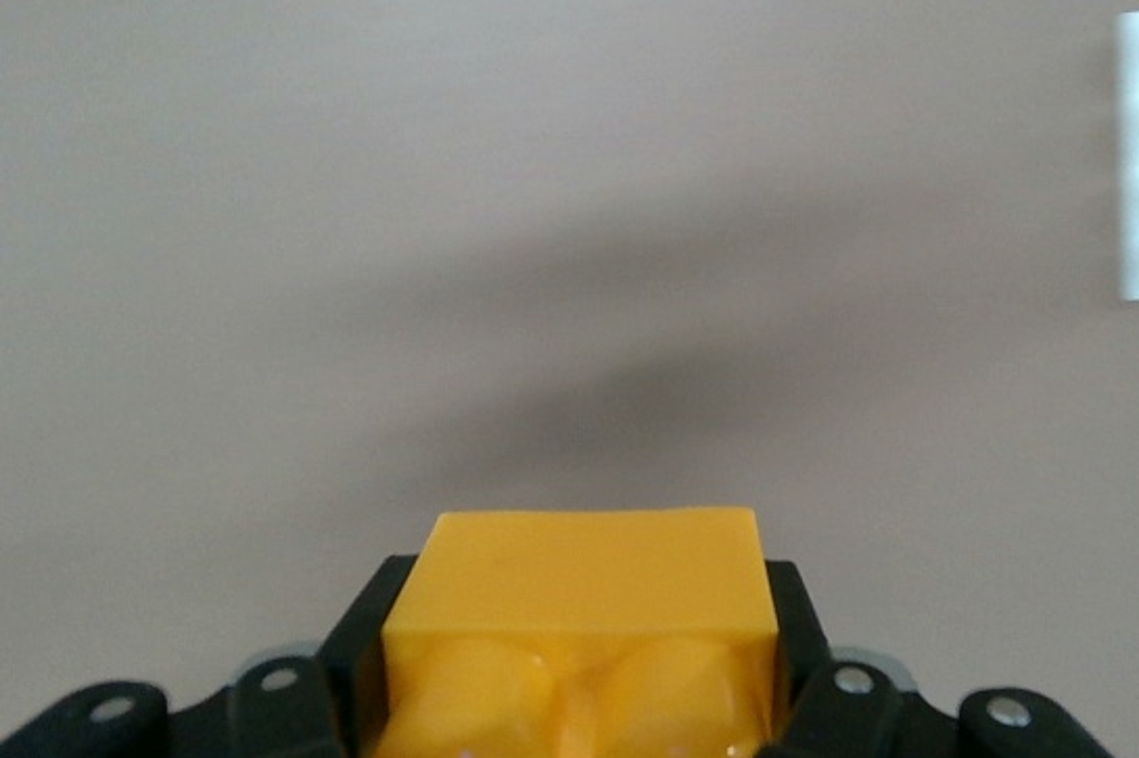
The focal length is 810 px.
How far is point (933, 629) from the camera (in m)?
0.398
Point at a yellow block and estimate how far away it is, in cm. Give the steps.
Pixel: (567, 646)
Opposite edges: (385, 645), (774, 645)
Size in the image = 774 − 385 = 389 px
Real size ≈ 6.0 cm
Depth = focal length × real size ÷ size in the image = 810 × 6.0 ÷ 389 = 12.5 cm
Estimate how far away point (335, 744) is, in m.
0.092
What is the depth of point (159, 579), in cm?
35.8
